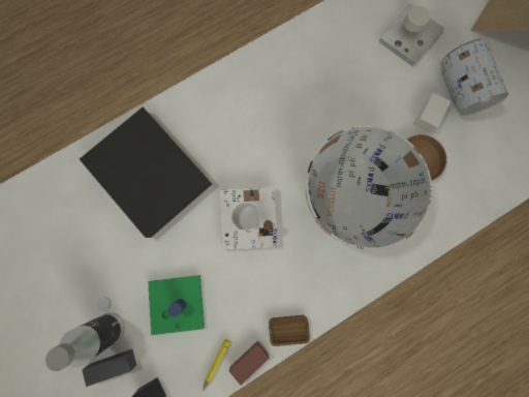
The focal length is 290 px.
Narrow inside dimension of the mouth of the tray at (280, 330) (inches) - 1.4 inches
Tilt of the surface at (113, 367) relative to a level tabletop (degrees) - 0 deg
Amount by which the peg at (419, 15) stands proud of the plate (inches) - 0.7 inches
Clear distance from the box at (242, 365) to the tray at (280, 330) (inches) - 0.6 inches
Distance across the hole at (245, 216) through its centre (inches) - 1.9 inches
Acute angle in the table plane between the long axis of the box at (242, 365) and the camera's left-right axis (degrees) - 42 deg
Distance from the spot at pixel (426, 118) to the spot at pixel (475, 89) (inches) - 3.3 inches
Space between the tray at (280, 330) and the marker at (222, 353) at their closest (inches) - 2.7 inches
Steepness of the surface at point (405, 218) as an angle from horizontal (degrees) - 77 deg
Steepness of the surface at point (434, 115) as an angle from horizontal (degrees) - 0 deg
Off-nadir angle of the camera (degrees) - 8 deg
